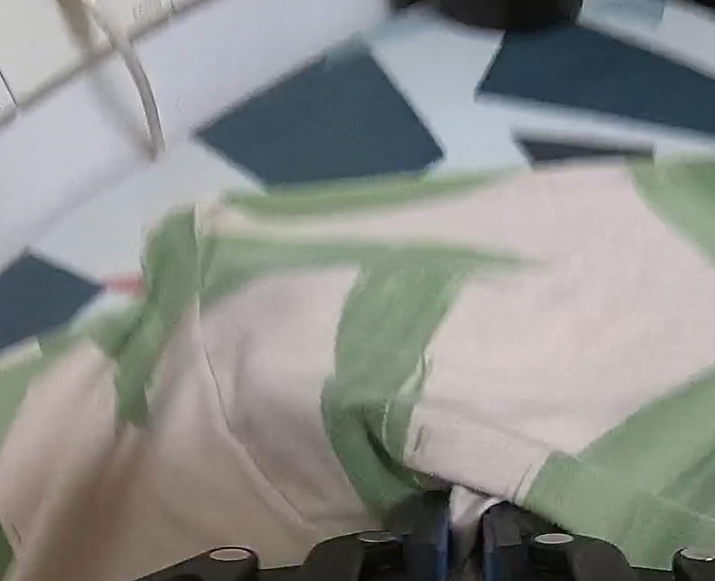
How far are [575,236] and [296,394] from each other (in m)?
0.118

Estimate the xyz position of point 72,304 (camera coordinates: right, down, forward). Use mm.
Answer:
(-123, 4, 275)

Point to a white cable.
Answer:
[140, 82]

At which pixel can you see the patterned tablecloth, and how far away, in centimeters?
[318,119], 32.1 centimeters

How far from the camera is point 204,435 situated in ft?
0.650

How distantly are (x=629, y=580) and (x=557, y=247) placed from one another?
17.0cm

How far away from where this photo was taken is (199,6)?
31.5 cm

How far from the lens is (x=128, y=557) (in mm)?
182

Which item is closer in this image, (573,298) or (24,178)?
(573,298)

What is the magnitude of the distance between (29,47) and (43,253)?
9.7 cm

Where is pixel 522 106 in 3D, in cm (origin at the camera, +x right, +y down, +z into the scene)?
(7.4, -8.6, 30.1)

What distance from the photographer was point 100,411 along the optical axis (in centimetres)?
21.1

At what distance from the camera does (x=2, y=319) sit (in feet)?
0.923

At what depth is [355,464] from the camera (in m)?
0.175

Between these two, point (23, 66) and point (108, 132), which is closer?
point (23, 66)

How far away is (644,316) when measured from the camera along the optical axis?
0.697ft

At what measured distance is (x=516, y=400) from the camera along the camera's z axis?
19.4 cm

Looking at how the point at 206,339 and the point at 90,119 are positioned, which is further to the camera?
the point at 90,119

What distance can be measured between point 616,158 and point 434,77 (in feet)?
0.342
